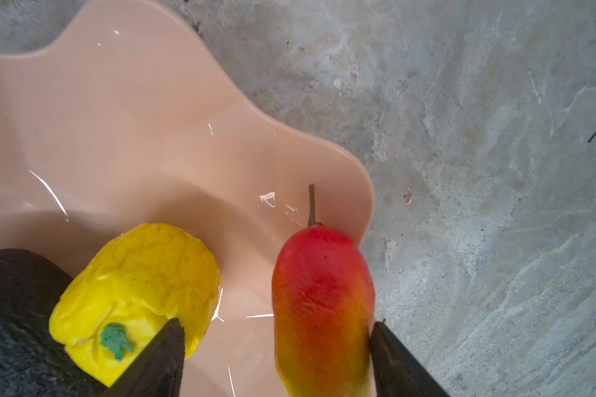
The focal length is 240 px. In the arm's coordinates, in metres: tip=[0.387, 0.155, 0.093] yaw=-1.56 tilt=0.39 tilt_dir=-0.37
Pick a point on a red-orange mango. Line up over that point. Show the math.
Red-orange mango: at (321, 303)
Going straight down, the gripper lands at: (284, 331)
Offset right in the picture ≈ 0.012 m
Offset up in the picture ≈ 0.013 m
Picture right, in the arm's axes = (cos(yaw), sin(yaw)) = (cos(-1.56), sin(-1.56)) = (0.011, -1.000)
Picture up, in the arm's axes = (-sin(yaw), cos(yaw)) = (1.000, 0.011)
Move = offset right × picture right + offset up × picture up = 0.012 × (0.011, -1.000) + 0.013 × (1.000, 0.011) = (0.013, -0.012) m
Target = tip + move = (0.387, 0.155) + (0.013, -0.012) = (0.400, 0.143) m
Length of the move = √(0.013² + (-0.012)²) = 0.018 m
Lined up before moving (within 0.02 m)? 0.018 < 0.02, so yes
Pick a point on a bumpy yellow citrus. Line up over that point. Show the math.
Bumpy yellow citrus: at (141, 284)
Going straight down, the gripper lands at: (284, 331)
Offset right in the picture ≈ -0.060 m
Offset up in the picture ≈ 0.014 m
Picture right, in the arm's axes = (cos(yaw), sin(yaw)) = (cos(-1.56), sin(-1.56)) = (0.011, -1.000)
Picture up, in the arm's axes = (-sin(yaw), cos(yaw)) = (1.000, 0.011)
Move = offset right × picture right + offset up × picture up = -0.060 × (0.011, -1.000) + 0.014 × (1.000, 0.011) = (0.013, 0.060) m
Target = tip + move = (0.387, 0.155) + (0.013, 0.060) = (0.400, 0.215) m
Length of the move = √(0.013² + 0.060²) = 0.061 m
Lined up before moving (within 0.02 m)? 0.061 ≥ 0.02, so no
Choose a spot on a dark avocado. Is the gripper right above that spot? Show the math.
Dark avocado: at (5, 321)
Going straight down, the gripper lands at: (284, 331)
Offset right in the picture ≈ -0.120 m
Offset up in the picture ≈ -0.002 m
Picture right, in the arm's axes = (cos(yaw), sin(yaw)) = (cos(-1.56), sin(-1.56)) = (0.011, -1.000)
Picture up, in the arm's axes = (-sin(yaw), cos(yaw)) = (1.000, 0.011)
Move = offset right × picture right + offset up × picture up = -0.120 × (0.011, -1.000) + (-0.002) × (1.000, 0.011) = (-0.003, 0.120) m
Target = tip + move = (0.387, 0.155) + (-0.003, 0.120) = (0.384, 0.275) m
Length of the move = √((-0.003)² + 0.120²) = 0.120 m
Lined up (within 0.02 m)? 0.120 ≥ 0.02, so no
